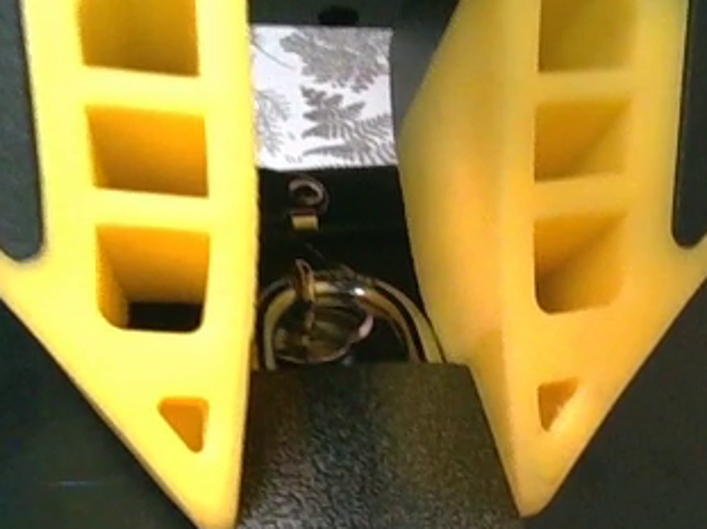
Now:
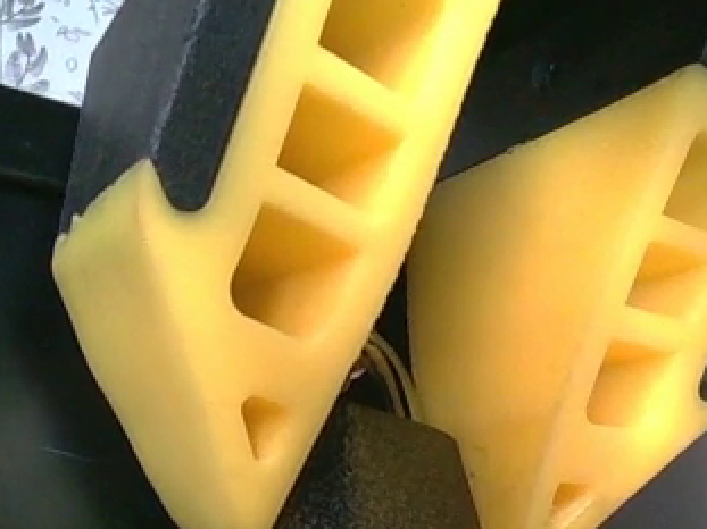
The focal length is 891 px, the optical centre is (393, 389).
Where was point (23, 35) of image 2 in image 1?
hidden
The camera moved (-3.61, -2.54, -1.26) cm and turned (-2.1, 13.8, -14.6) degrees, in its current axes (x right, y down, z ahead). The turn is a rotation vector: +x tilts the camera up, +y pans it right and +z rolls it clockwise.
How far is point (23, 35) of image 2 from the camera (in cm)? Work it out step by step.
In image 1: hidden, so can't triangulate
Estimated depth ≈ 36.3 cm
